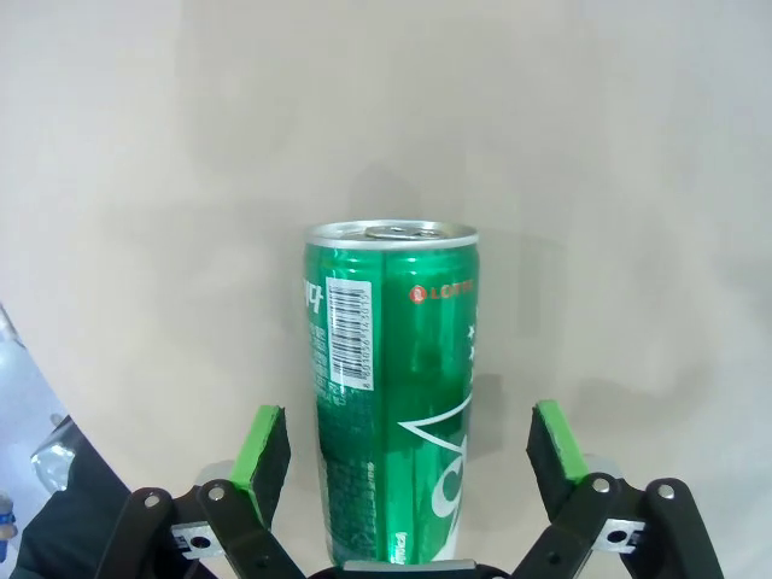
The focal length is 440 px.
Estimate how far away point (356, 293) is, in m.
0.106
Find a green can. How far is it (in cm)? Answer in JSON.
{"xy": [392, 399], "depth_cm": 11.0}
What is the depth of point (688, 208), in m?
0.139
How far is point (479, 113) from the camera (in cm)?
13.8
